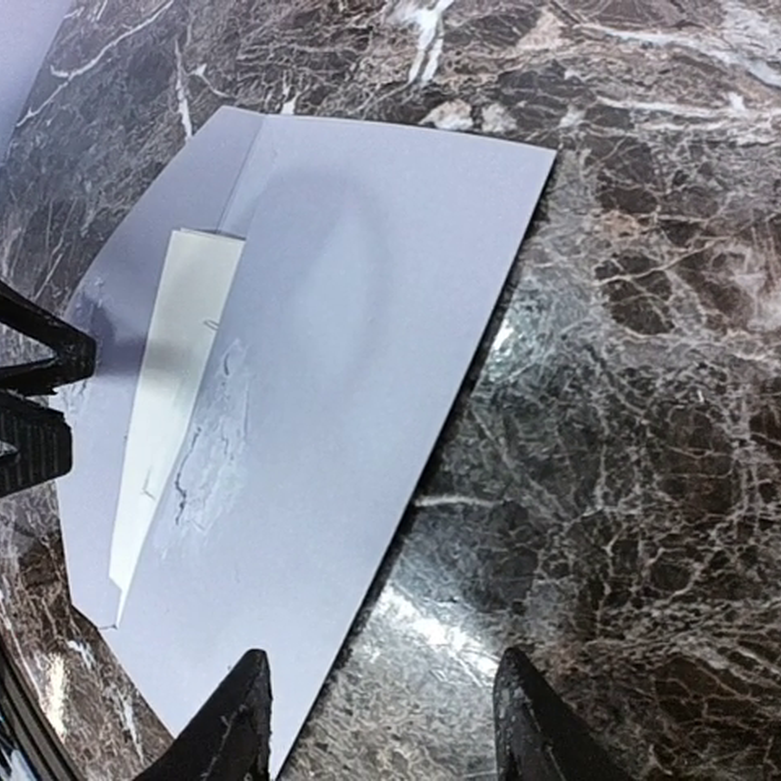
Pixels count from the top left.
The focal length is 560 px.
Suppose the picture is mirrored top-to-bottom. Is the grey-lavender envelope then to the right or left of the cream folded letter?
right
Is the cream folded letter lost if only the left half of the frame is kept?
no
